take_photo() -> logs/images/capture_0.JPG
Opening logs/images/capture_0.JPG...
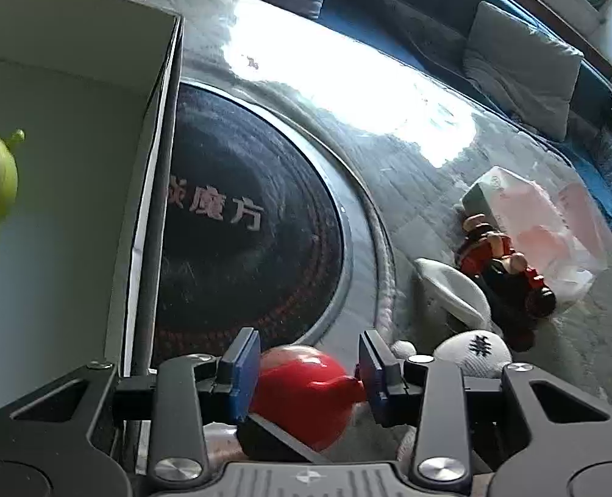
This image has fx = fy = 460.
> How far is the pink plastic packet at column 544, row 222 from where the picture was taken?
Roughly 0.328 meters
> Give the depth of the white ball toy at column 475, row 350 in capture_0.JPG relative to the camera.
Roughly 0.234 meters
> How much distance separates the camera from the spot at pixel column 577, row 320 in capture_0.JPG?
Roughly 0.392 meters
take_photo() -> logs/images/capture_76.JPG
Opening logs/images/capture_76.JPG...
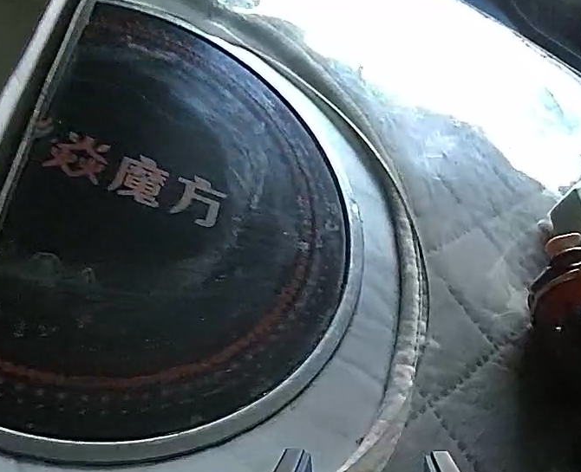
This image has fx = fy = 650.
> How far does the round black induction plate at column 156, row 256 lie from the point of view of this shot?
Roughly 0.237 meters
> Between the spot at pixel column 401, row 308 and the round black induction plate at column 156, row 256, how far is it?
Roughly 0.106 meters
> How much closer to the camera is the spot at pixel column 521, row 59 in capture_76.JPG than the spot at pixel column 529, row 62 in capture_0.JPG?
1.156 meters
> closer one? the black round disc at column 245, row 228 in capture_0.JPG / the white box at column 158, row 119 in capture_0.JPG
The white box
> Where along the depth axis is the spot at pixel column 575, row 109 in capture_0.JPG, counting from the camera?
Roughly 1.892 meters
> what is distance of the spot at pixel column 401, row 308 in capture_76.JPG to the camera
Roughly 0.272 meters
